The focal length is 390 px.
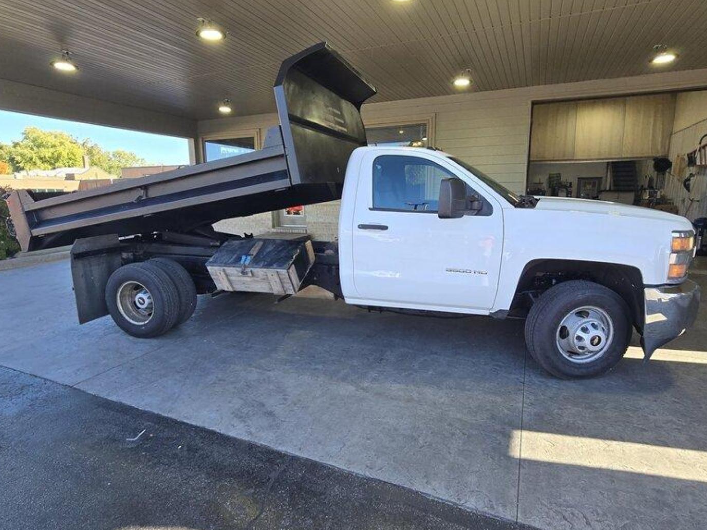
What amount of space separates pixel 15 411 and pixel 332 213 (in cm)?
802

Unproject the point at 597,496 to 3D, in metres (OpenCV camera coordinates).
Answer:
(1.37, 1.30, 2.18)

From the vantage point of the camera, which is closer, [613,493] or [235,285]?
[613,493]

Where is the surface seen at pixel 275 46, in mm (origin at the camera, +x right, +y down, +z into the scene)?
(-1229, -3447, 6237)

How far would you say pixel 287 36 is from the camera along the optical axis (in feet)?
19.1

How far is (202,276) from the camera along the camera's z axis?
17.2 ft

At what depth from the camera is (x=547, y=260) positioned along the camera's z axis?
3500 mm

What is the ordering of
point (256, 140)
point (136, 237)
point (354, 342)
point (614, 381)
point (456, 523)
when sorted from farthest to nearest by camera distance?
point (256, 140) → point (136, 237) → point (354, 342) → point (614, 381) → point (456, 523)

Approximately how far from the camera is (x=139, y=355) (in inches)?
170

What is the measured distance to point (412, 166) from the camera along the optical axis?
3.84 meters

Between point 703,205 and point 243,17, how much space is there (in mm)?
11020

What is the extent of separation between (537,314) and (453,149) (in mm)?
6459

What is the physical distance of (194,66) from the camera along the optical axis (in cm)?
711

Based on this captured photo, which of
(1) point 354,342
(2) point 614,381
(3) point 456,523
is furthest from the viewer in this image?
(1) point 354,342

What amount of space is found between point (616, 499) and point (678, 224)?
2317 mm

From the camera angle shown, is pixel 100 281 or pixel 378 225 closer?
pixel 378 225

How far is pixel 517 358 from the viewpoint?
4.01 meters

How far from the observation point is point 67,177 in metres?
33.2

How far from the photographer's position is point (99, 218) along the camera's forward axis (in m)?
4.50

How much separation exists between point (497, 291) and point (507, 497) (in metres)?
1.79

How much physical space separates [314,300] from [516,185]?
5.38 m

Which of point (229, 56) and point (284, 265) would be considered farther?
point (229, 56)

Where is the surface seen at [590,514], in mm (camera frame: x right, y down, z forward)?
(1255, 1322, 2062)
